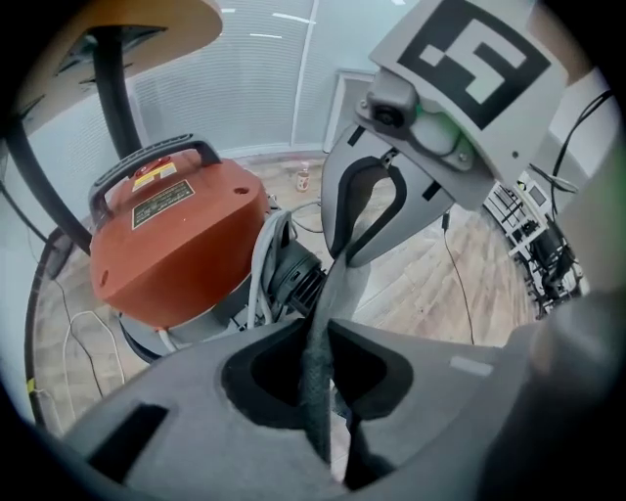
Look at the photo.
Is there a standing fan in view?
No
